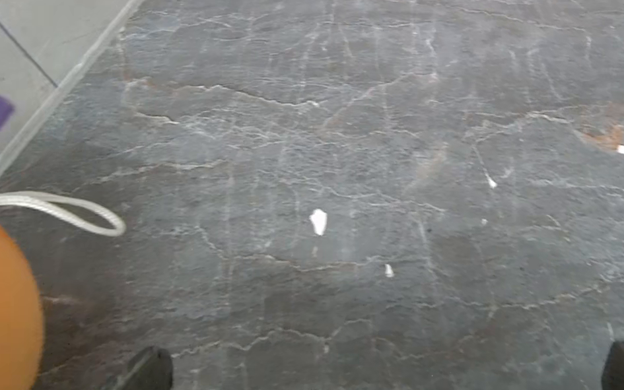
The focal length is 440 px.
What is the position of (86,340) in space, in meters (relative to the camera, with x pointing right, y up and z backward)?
(-0.075, -0.045, -0.178)

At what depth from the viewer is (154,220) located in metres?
0.195

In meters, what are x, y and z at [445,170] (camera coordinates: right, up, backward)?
(0.056, 0.010, -0.176)

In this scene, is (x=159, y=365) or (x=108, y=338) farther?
(x=108, y=338)

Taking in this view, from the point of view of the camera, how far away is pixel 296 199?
7.31 inches

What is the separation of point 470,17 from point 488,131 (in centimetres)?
7.1

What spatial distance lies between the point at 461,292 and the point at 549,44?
126 millimetres

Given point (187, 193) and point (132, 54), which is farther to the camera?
point (132, 54)

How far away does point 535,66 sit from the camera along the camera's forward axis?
0.190 meters

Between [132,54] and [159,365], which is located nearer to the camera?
[159,365]

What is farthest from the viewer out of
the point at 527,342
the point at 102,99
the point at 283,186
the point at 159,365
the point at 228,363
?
the point at 102,99

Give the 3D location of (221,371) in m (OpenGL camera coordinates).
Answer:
(-0.027, -0.053, -0.162)

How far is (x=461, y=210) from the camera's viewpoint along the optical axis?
167 mm

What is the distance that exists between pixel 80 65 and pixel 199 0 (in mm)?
72

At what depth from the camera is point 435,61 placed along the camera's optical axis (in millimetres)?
204

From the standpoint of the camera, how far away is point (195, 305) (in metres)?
0.175

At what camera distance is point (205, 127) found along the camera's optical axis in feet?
0.702

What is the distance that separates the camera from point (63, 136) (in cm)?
23.2

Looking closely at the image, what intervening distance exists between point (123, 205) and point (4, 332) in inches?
3.01

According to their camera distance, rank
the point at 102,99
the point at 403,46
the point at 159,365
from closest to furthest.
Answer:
the point at 159,365, the point at 403,46, the point at 102,99

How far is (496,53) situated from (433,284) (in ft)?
0.369

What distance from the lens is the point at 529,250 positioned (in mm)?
154

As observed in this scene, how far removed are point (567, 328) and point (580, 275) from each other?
18 millimetres
